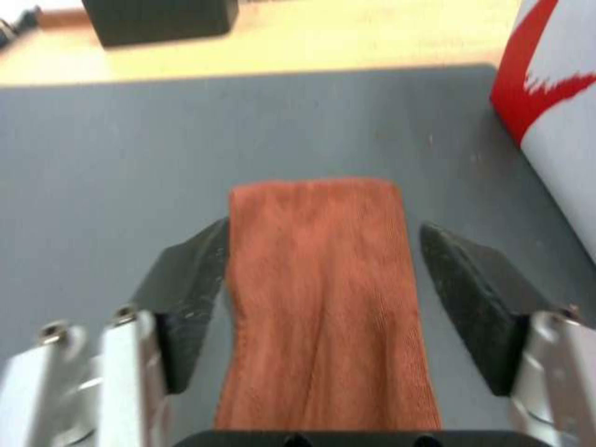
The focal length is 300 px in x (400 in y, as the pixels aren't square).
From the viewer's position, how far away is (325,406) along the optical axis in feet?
0.526

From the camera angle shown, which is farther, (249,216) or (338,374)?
(249,216)

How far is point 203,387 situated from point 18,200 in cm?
26.3

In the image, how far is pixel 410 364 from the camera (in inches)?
6.46

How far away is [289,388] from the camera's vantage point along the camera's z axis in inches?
6.58

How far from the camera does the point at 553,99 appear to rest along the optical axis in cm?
21.3

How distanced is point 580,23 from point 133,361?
0.892 ft

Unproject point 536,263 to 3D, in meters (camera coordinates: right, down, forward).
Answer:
(0.160, 0.019, 0.203)

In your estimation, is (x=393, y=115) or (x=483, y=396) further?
(x=393, y=115)

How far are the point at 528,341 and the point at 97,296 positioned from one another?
0.247 meters

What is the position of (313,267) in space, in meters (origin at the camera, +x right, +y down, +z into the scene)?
(0.010, 0.022, 0.206)

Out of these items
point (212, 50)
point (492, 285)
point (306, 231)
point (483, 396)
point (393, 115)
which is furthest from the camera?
point (212, 50)

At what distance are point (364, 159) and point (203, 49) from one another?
0.331 meters

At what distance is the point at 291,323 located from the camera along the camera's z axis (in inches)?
7.38

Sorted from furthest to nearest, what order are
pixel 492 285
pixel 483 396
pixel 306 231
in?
pixel 306 231 > pixel 483 396 > pixel 492 285

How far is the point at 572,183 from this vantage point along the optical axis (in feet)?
0.655

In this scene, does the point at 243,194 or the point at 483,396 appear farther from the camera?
the point at 243,194

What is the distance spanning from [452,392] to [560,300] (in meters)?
0.089

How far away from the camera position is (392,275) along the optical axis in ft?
0.645

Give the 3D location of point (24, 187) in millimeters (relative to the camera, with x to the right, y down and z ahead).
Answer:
(-277, -29, 301)

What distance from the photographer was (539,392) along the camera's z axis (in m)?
0.071

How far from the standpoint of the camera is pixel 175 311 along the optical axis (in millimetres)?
77

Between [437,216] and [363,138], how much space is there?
3.81 inches
